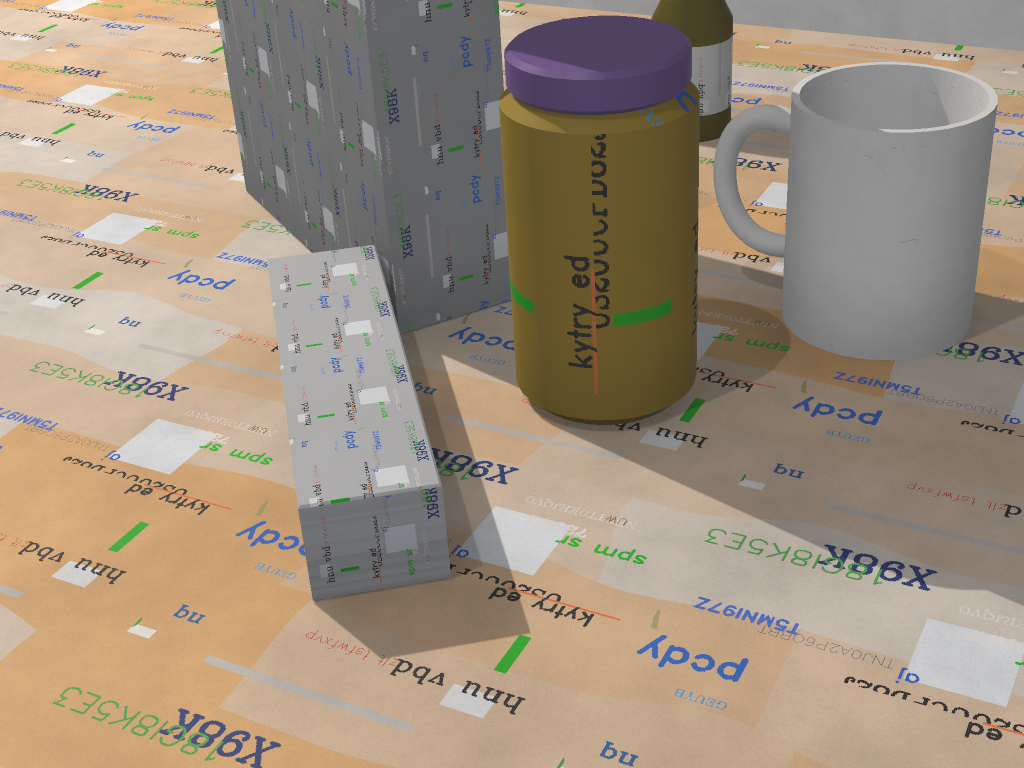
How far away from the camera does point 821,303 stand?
59.0cm

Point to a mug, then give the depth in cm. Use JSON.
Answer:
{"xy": [874, 205], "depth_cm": 55.6}

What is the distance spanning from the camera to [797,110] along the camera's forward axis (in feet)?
1.863

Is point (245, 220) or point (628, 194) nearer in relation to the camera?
point (628, 194)

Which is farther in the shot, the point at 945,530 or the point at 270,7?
the point at 270,7

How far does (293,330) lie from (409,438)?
3.67 inches

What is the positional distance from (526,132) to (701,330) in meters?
0.151

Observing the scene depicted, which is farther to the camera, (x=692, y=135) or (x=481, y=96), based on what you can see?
(x=481, y=96)

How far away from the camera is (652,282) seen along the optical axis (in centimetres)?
52.5

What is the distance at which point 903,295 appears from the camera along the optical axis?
22.58 inches

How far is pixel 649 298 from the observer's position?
528 mm

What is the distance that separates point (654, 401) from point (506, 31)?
49.7cm

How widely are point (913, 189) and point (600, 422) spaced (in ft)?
0.481

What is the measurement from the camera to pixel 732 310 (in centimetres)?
63.2

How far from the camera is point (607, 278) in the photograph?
0.520 m

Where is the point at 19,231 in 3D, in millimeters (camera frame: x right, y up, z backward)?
(-251, 78, -745)

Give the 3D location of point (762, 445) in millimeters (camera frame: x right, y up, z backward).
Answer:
(93, -23, -542)

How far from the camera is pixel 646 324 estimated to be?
53.3 centimetres

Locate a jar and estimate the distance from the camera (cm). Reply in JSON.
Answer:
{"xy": [602, 215], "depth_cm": 50.8}
